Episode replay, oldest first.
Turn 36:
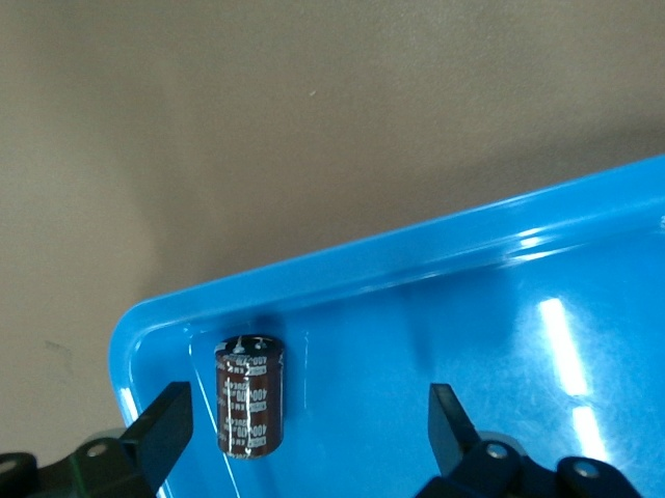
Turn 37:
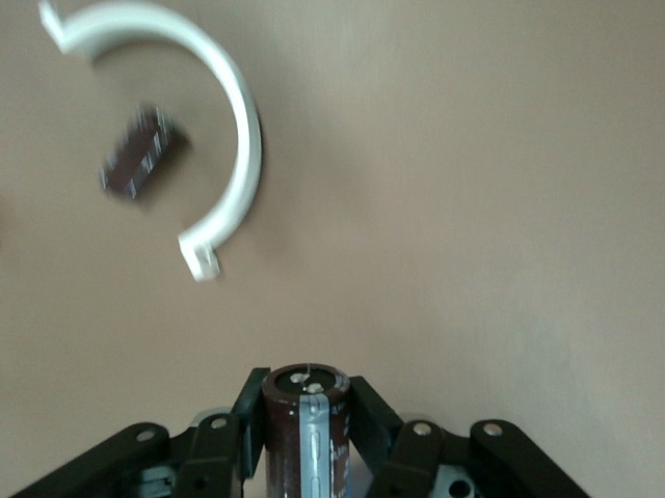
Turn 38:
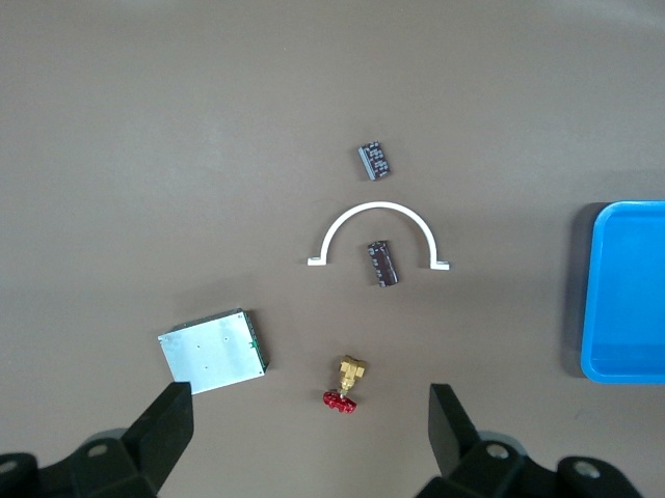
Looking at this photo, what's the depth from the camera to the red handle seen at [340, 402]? Close to 588 mm.
